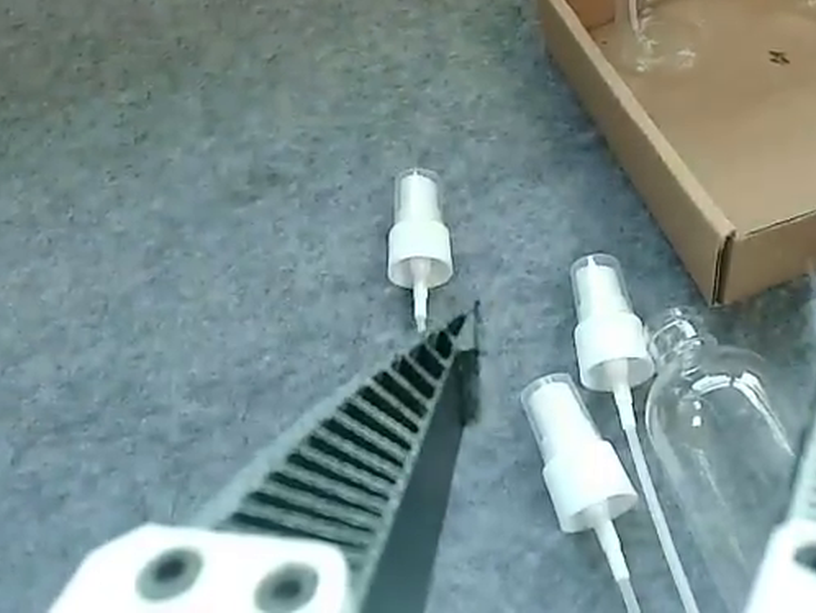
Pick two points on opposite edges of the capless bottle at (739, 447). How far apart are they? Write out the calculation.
Actual size ≈ 3.8 cm
Edges: (664, 473), (787, 432)
Apparent size = √((787 − 664)² + (473 − 432)²) = 130 px
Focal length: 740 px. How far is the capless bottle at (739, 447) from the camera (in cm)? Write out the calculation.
Distance from the camera = focal length × actual size / apparent size = 740 × 3.8 / 130 = 21.6 cm
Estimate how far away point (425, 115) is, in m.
0.321
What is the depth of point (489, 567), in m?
0.212
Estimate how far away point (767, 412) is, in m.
0.225
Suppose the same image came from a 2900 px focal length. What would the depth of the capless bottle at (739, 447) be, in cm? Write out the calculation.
Distance from the camera = focal length × actual size / apparent size = 2900 × 3.8 / 130 = 84.8 cm
